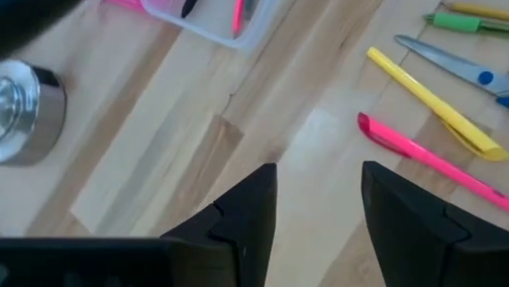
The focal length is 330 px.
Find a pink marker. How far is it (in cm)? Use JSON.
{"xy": [377, 131], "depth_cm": 27.3}
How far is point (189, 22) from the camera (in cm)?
35.0
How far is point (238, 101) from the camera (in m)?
0.323
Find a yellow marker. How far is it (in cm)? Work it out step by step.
Position in the image: (478, 142)
Opposite edges: (368, 52), (500, 160)
Size in pixels = √((500 − 368)² + (160 − 52)²) = 171 px
Physical size ≈ 13.4 cm
Depth = focal length × physical size ÷ size in pixels = 330 × 13.4 ÷ 171 = 25.9 cm
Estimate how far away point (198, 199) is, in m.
0.318
